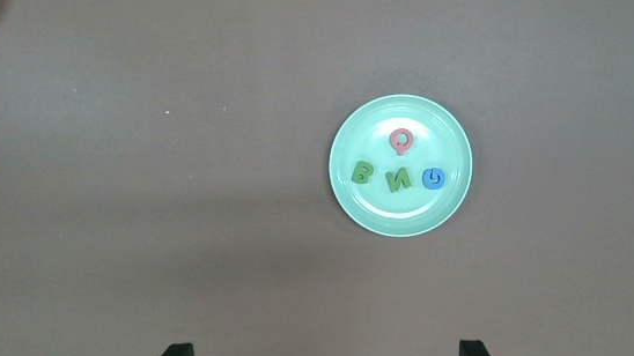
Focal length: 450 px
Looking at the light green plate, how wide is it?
19.8 centimeters

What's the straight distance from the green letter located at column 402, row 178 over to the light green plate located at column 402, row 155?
3.3 centimeters

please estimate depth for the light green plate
63.5 centimeters

